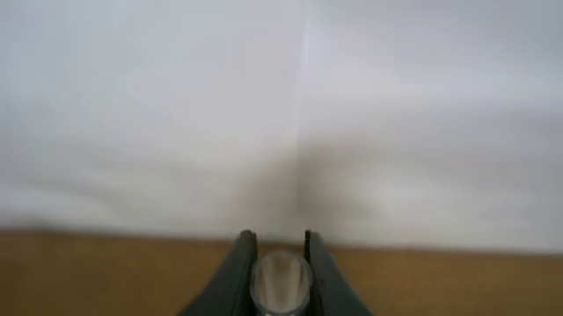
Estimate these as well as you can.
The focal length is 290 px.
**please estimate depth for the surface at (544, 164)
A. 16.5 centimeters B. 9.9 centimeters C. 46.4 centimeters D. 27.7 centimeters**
D. 27.7 centimeters

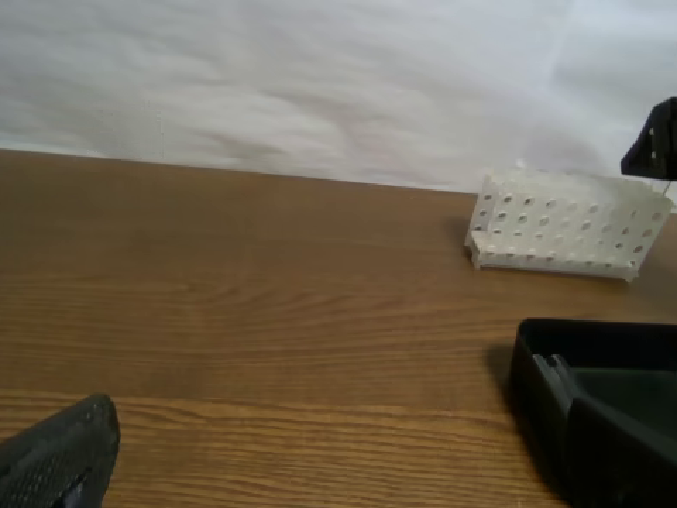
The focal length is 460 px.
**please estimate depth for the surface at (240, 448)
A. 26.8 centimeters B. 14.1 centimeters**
A. 26.8 centimeters

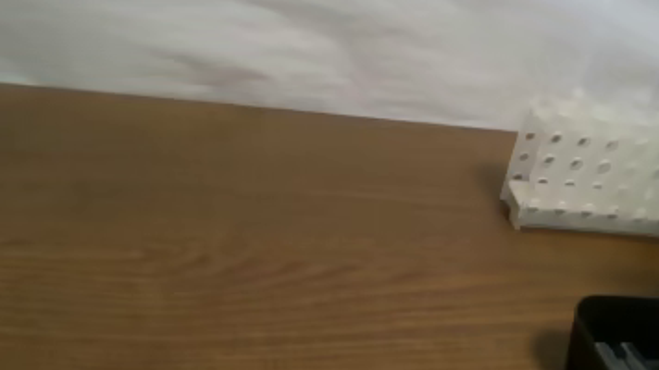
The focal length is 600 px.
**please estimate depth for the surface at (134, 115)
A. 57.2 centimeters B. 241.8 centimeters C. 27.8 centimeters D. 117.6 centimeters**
A. 57.2 centimeters

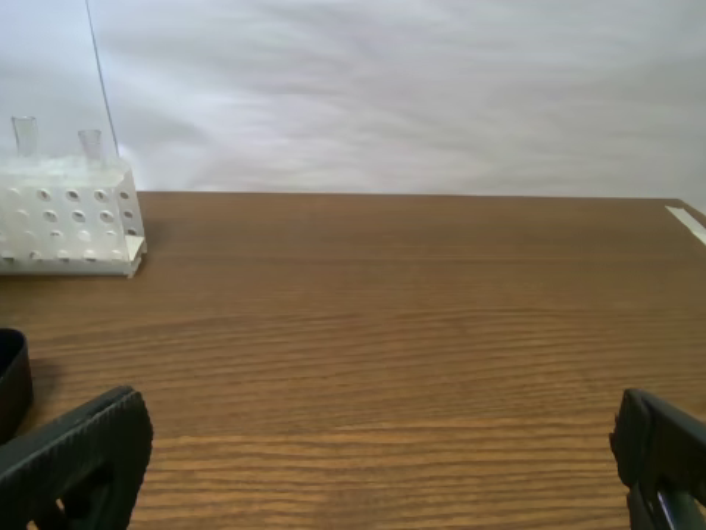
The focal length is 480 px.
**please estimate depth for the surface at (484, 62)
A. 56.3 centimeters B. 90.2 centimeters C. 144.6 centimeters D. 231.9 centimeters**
A. 56.3 centimeters

